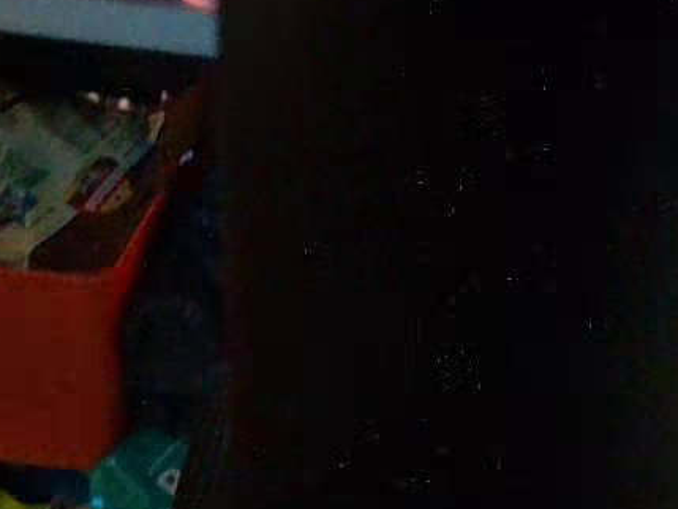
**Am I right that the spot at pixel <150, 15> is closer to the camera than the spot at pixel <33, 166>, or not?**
Yes.

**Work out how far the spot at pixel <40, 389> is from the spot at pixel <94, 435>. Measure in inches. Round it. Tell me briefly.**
About 2 inches, straight-line.

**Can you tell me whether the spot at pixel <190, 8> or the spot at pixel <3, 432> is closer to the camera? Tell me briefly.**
Should be the spot at pixel <190, 8>.

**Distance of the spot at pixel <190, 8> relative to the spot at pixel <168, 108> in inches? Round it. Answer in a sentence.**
I'd say 9 inches.

